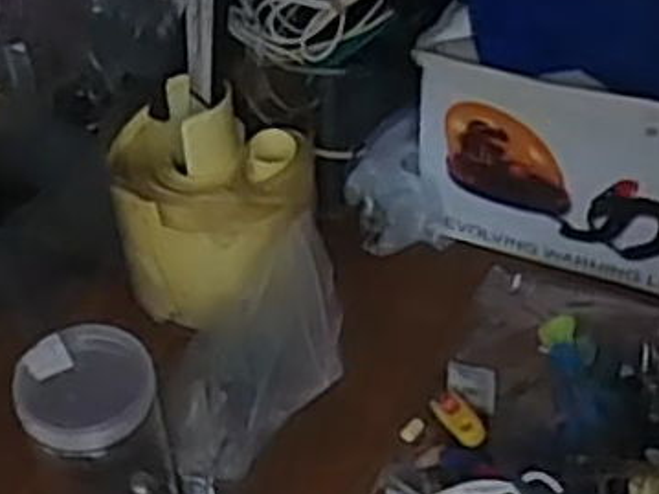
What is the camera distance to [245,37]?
64.5 cm

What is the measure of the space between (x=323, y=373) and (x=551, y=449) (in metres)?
0.141

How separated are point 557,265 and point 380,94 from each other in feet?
0.519

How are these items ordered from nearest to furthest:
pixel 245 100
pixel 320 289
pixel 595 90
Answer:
pixel 320 289 → pixel 595 90 → pixel 245 100

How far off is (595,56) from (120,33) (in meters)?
0.333

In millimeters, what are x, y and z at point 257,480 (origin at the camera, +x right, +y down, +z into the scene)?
(-39, 128, 586)

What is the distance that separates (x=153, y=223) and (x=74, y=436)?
16.1cm

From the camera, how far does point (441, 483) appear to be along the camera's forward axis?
1.866ft

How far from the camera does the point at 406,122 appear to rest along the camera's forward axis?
0.675 meters

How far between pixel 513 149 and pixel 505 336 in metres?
0.111

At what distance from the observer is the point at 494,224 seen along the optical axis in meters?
0.690

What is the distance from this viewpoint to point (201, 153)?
0.627 m

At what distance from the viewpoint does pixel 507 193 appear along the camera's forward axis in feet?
2.188

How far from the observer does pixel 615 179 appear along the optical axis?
0.623m

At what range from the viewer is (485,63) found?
61.3 centimetres

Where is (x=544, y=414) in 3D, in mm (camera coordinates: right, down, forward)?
(116, 90, 584)

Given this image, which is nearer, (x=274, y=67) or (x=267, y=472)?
(x=267, y=472)

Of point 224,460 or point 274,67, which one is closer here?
point 224,460

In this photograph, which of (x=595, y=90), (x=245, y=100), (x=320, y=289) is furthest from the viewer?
(x=245, y=100)

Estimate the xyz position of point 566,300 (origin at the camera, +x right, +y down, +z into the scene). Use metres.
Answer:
(0.141, 0.032, 0.647)

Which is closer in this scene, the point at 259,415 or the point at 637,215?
the point at 259,415

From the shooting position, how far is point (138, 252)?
2.053 ft

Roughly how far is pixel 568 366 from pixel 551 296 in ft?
0.145
